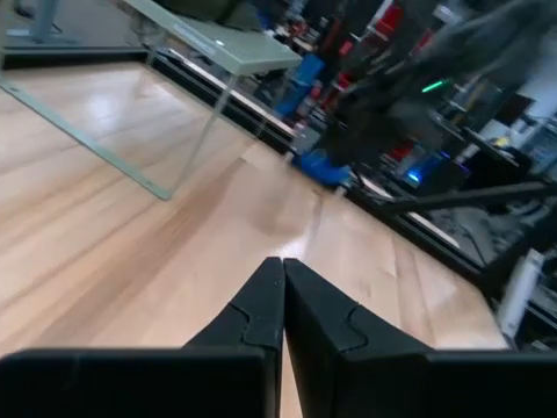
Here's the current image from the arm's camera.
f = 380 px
**Need the farther of the spot at pixel 221,266 and the spot at pixel 373,112 from the camera. Reply in plain English.**
The spot at pixel 373,112 is further away.

**Need depth of the spot at pixel 431,180 from the camera. (Unit: millimeters) Reply in plain English.**
Estimated at 3653 mm.

**Give me the difference in range between the spot at pixel 284,396 and the spot at pixel 275,278, the first being farther. (Unit: millimeters) Reply in plain English.**
Just about 174 mm.

**Which of the spot at pixel 445,280 and the spot at pixel 291,297 is the camera farther from? Reply in plain English.**
Farther: the spot at pixel 445,280

